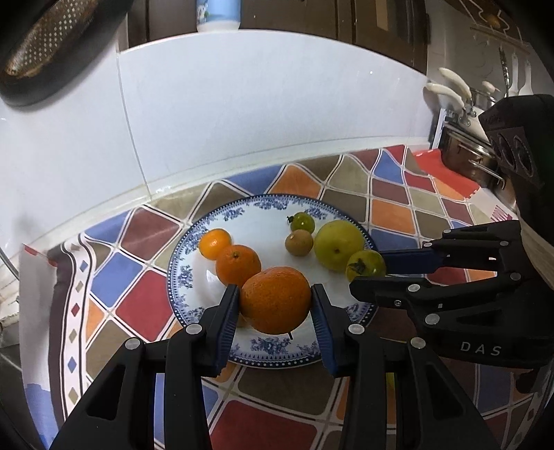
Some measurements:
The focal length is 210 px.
For this image, determine the depth of the blue-and-white plate @ (263, 211).
(A) 275 mm
(B) 131 mm
(C) 63 mm
(D) 577 mm
=> A
In this picture, how far from the camera is the big yellow-green fruit @ (338, 240)?
(A) 184 mm
(B) 403 mm
=> A
Find out if the small green tomato @ (302, 222) is farther than 500 mm from the camera
(A) Yes
(B) No
=> B
Checking: how far is point (292, 249) from my camera right now?
(A) 107 mm
(B) 216 mm
=> B
More than 60 mm between the camera and the large orange @ (275, 299)?
(A) No
(B) Yes
=> B
distance camera point (336, 312)
(A) 131 mm
(B) 60 mm
(C) 89 mm
=> C
distance from camera to point (243, 205)?
(A) 535 mm
(B) 280 mm
=> B
